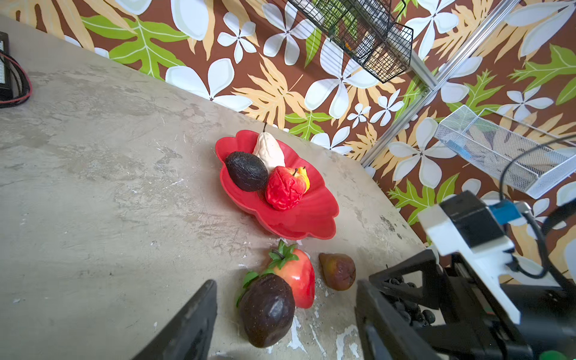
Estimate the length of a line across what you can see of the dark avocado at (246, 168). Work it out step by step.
True span ≈ 6.8 cm
Endpoints: (239, 151), (256, 190)
Apparent span = √((256 − 239)² + (190 − 151)²) = 43 px
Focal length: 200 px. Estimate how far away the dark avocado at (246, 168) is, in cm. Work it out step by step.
Distance = focal length × true span ÷ apparent span = 200 × 6.8 ÷ 43 = 31.6 cm
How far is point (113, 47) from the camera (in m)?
0.44
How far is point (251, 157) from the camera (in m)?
0.34
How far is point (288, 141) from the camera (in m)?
0.64
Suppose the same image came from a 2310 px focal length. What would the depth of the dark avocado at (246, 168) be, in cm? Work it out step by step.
Distance = focal length × true span ÷ apparent span = 2310 × 6.8 ÷ 43 = 365.3 cm
